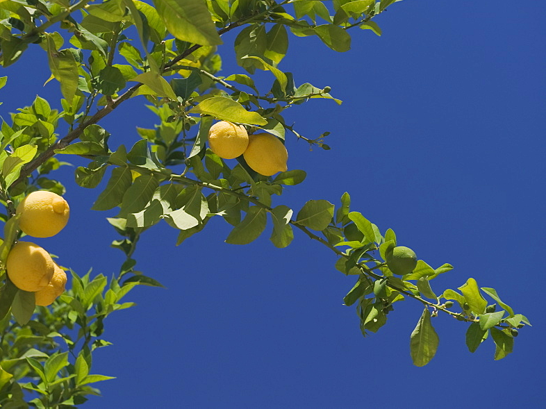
<question>Give me the range from the camera to the lemon @ (x=42, y=214).</question>
<answer>1.47 m</answer>
<question>Of the two, the surface at (x=305, y=24) and the surface at (x=186, y=26), which one is farther back?</question>
<answer>the surface at (x=305, y=24)</answer>
<question>Depth reading at the surface at (x=130, y=207)?</question>
<answer>1.62 m</answer>
<question>Give the depth of the surface at (x=253, y=3) relative to the camera.</question>
<answer>1.67 m</answer>
